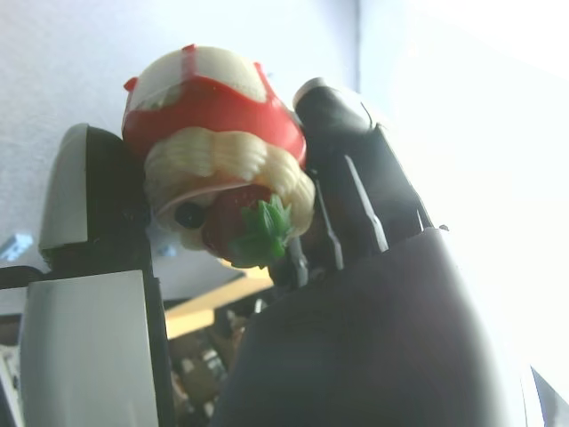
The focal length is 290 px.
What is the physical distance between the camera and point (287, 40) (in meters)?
0.296

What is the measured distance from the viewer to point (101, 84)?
0.223 meters

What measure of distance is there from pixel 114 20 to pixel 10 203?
195 mm

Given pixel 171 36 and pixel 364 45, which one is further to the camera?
pixel 364 45

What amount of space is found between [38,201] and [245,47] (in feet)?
0.812

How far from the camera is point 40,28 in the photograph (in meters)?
0.172

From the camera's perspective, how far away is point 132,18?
0.199 meters

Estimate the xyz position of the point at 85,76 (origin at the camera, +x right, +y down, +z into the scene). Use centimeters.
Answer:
(-16.1, -11.1, 21.2)

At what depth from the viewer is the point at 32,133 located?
223 millimetres

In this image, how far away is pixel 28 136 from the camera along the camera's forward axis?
22.3 centimetres

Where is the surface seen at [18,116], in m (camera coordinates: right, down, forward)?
(-0.208, -0.080, 0.206)

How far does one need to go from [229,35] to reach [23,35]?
0.472 ft

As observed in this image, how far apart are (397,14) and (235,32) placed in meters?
0.170

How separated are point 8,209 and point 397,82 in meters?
0.437

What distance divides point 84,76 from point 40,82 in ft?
0.092

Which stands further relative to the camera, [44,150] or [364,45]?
[364,45]

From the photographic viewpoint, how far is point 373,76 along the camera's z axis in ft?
1.287

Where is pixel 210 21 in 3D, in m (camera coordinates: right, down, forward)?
(-0.076, -0.166, 0.235)

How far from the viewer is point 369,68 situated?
0.386 meters

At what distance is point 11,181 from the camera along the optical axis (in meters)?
0.245
